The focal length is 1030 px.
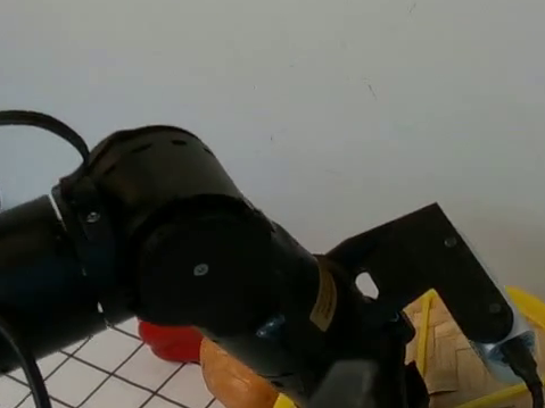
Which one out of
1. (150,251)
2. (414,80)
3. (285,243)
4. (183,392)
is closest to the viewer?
(150,251)

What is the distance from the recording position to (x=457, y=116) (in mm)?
685

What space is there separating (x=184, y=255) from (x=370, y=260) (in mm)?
135

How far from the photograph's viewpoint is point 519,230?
2.360 ft

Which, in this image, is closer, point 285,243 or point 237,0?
point 285,243

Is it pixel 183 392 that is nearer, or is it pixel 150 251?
pixel 150 251

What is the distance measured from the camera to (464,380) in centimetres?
62.1

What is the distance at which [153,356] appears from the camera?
91.6 cm

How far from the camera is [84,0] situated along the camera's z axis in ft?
2.742

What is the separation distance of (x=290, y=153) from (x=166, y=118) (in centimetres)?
12.1

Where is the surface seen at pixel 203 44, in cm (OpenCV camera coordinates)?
(-5.1, -12.0, 78.9)

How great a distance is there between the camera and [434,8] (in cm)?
64.1

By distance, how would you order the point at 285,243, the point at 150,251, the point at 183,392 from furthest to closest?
1. the point at 183,392
2. the point at 285,243
3. the point at 150,251

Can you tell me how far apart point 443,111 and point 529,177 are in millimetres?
74

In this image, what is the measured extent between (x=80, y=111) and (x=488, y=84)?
414 mm

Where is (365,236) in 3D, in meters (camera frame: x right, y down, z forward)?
(0.046, 0.017, 0.517)

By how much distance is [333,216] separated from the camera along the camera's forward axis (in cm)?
82.7

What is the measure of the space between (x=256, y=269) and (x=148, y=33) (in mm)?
434

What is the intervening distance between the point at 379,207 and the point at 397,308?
0.291 metres

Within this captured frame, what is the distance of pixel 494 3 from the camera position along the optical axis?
2.008 ft

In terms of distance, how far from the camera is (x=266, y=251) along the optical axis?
0.423 m

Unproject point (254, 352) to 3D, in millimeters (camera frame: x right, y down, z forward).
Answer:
(-7, 63, 447)

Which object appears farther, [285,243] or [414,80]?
[414,80]
